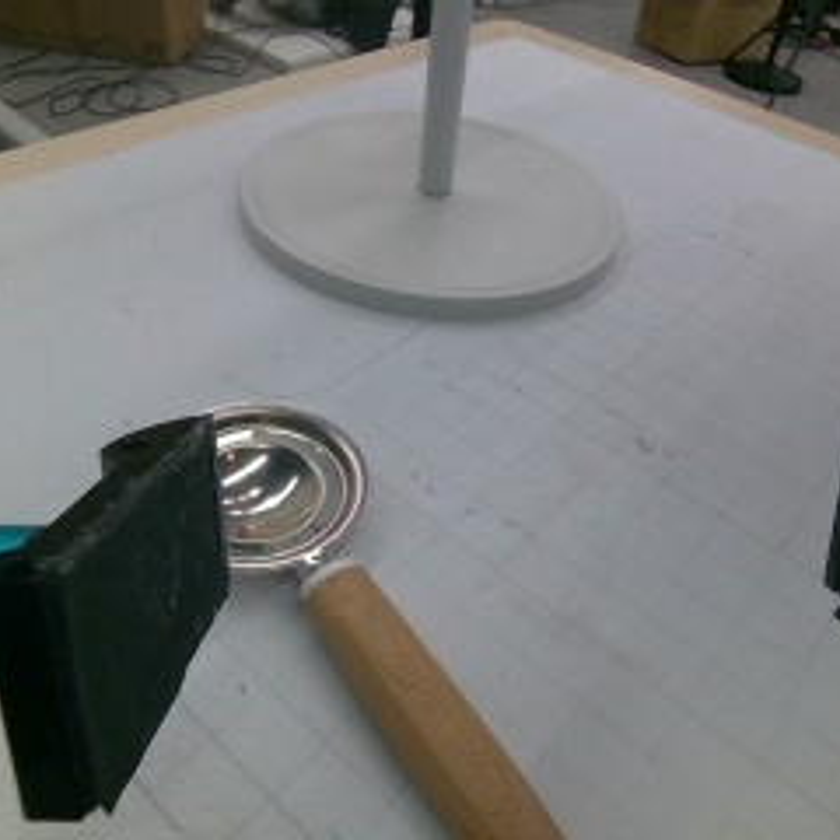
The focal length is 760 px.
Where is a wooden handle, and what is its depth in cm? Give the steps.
Location: (442, 743)
Edges: (389, 737), (458, 689)
Span in pixels = √((458 - 389)² + (737 - 689)²) = 84 px
Physical span ≈ 2.2 cm
Distance = focal length · physical span / span in pixels = 760 · 2.2 / 84 = 19.9 cm
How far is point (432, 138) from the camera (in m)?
0.39
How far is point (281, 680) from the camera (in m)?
0.22
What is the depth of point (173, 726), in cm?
20.5
